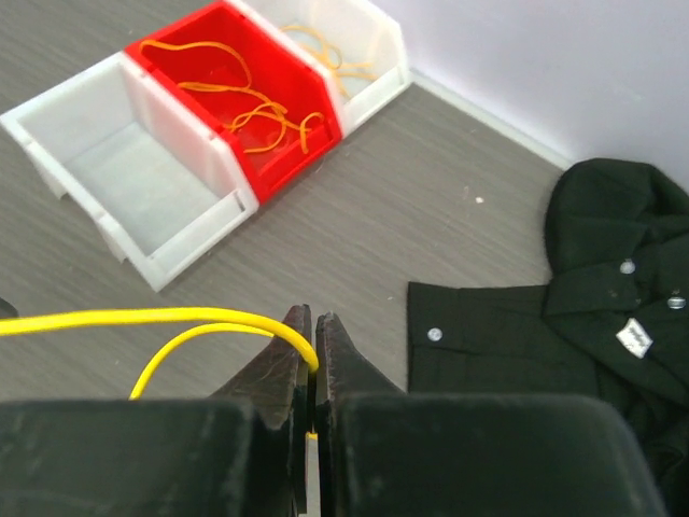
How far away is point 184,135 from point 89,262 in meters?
0.142

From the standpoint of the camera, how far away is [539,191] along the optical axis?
0.545 metres

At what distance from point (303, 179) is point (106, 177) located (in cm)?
19.2

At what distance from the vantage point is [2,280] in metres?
0.382

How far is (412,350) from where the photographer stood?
0.428m

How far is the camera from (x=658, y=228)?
0.497 metres

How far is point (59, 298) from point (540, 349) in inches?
17.42

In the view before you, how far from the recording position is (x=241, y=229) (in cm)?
44.7

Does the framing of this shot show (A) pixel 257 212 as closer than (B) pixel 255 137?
Yes

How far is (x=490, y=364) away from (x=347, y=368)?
377 mm

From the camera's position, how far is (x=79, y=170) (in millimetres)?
435

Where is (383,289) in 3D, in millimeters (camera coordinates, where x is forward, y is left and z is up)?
(453, -38, -30)

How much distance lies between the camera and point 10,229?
1.313ft

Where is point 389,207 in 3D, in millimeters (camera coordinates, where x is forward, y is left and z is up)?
(493, -46, 54)

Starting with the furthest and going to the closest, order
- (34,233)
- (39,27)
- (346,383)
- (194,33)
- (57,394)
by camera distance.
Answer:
(39,27) > (194,33) > (34,233) > (57,394) > (346,383)

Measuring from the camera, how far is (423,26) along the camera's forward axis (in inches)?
21.92

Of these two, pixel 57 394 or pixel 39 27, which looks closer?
pixel 57 394

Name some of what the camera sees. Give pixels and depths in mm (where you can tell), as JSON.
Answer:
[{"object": "red bin", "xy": [240, 97], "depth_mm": 505}, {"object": "cable", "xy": [88, 319]}]
